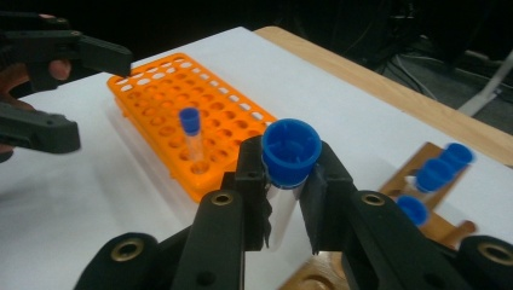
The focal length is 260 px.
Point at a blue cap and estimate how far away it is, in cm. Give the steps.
Position in the image: (290, 140)
Edge pixels: (292, 119), (292, 186)
Apparent size = 186 - 119 = 67 px
Real size ~ 2.1 cm
Distance = focal length * real size / apparent size = 260 * 2.1 / 67 = 8.1 cm
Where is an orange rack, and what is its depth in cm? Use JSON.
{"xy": [169, 85], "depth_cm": 35.3}
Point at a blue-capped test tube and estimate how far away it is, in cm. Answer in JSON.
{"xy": [189, 114], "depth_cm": 20.5}
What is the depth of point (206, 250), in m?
0.052
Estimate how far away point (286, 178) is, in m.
0.081
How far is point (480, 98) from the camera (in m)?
1.359
